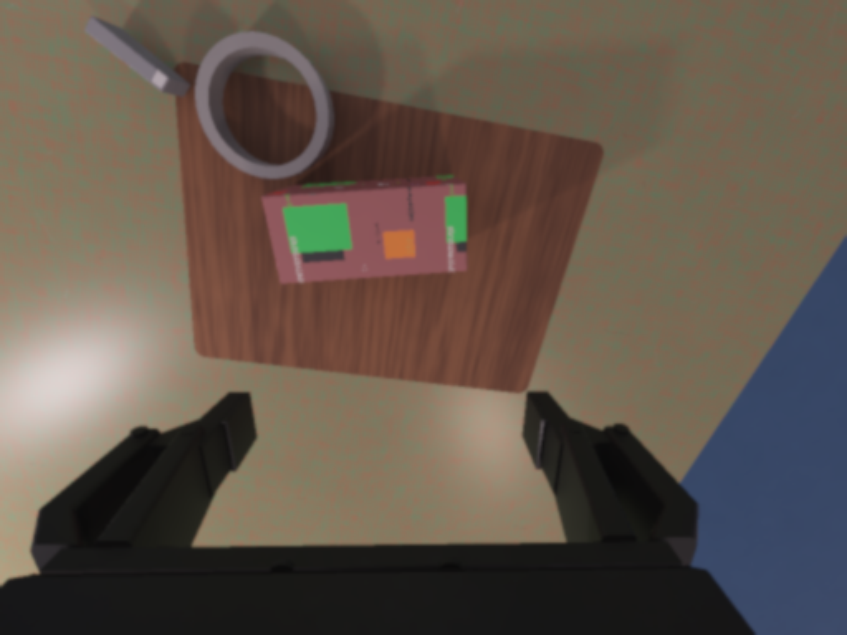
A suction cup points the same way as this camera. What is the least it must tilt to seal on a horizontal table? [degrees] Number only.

24

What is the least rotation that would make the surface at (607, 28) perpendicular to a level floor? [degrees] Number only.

90

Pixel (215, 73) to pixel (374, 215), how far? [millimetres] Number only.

154

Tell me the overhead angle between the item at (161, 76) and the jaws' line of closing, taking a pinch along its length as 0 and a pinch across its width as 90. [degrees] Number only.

40

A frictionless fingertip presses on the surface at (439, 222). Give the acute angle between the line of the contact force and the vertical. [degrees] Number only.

0

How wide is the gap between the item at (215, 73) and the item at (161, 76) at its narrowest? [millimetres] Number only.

15

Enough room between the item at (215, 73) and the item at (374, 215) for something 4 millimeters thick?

Yes

